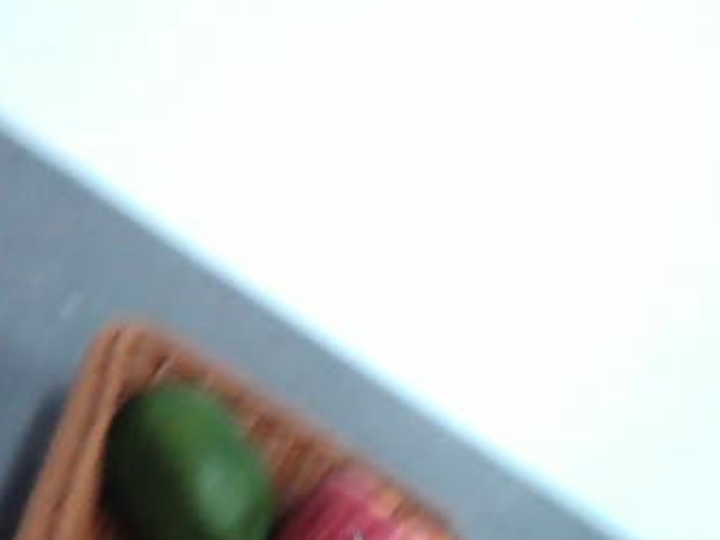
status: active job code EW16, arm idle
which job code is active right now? EW16
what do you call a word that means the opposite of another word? it's called an antonym.
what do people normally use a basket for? it's for holding or carrying things like fruit and veg.
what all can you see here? a brown woven basket holding a green fruit and a pinkish-red round item, on a grey surface beside a big bright white area.
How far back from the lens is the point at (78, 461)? Around 29.6cm
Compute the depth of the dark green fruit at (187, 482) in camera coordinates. Around 35.7cm
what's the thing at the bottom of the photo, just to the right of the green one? something round and pinkish-red
